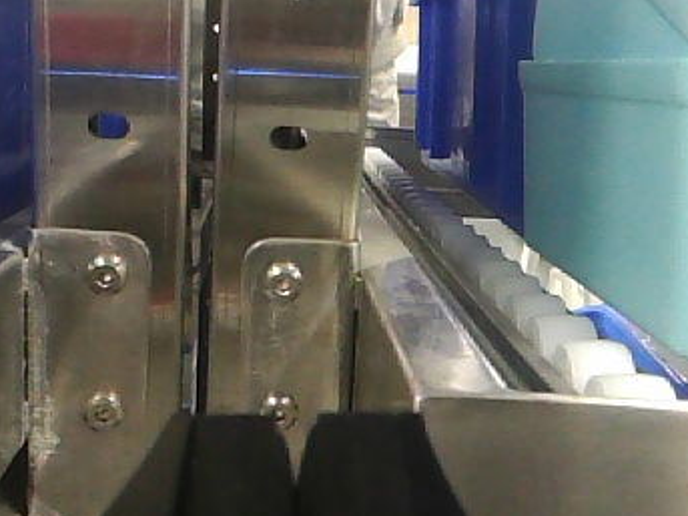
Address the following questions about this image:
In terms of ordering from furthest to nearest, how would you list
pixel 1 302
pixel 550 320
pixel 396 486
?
1. pixel 550 320
2. pixel 1 302
3. pixel 396 486

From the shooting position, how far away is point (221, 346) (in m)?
0.327

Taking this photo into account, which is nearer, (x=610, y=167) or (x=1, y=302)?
(x=1, y=302)

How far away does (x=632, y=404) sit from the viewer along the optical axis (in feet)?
0.739

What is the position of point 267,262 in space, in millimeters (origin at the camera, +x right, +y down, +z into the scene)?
(-24, 1, 313)

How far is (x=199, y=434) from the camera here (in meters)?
0.109

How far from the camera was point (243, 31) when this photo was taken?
0.271m

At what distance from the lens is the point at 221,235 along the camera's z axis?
312 mm

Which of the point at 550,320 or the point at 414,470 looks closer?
the point at 414,470

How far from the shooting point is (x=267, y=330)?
33.3 centimetres

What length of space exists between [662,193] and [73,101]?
19.6cm

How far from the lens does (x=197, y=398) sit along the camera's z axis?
36.7 centimetres

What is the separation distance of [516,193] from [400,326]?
0.270 metres

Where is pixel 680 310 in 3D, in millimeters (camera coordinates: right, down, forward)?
(110, 17, 338)

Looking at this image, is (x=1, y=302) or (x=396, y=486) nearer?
(x=396, y=486)

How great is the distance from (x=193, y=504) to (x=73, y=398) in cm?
23.8

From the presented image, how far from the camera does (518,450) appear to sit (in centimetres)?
22.2

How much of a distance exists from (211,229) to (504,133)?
0.259 meters

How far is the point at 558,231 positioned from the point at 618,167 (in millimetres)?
87

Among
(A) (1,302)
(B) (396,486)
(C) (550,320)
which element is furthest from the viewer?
(C) (550,320)

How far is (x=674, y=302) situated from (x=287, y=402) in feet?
0.438

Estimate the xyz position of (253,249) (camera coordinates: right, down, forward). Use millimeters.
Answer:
(-28, -2, 305)

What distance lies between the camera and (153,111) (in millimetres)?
274
